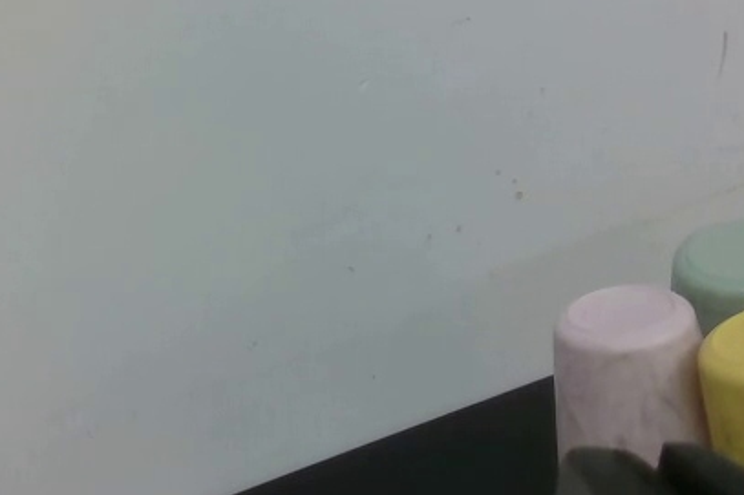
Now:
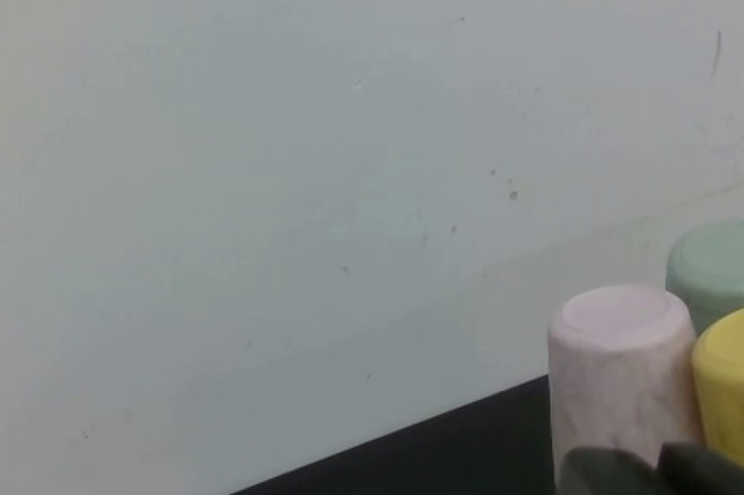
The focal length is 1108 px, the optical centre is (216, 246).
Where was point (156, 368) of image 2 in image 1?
[161, 368]
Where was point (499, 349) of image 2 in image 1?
[504, 350]
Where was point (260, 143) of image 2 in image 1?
[265, 143]
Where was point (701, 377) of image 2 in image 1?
[706, 378]
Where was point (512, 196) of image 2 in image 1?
[517, 197]
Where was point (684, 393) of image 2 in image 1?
[690, 394]
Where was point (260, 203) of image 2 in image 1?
[265, 204]
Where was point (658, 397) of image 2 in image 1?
[664, 398]
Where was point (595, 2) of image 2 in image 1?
[600, 3]
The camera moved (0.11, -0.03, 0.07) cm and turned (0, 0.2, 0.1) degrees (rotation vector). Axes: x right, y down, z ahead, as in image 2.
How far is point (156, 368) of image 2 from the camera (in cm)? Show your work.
Match in image 1: (161, 368)
Lens distortion: small
Without the rotation = (161, 368) rotated by (0, -0.2, -0.1) degrees = (157, 368)
Parallax in x = 157 - 156 = 1 px, too small to triangulate
Depth ~ 74.1 cm
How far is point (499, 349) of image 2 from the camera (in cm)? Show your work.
Match in image 1: (504, 350)
Lens distortion: small
Without the rotation = (504, 350) rotated by (0, -0.2, -0.1) degrees = (500, 349)
Parallax in x = 500 - 499 = 1 px, too small to triangulate
Depth ~ 78.5 cm
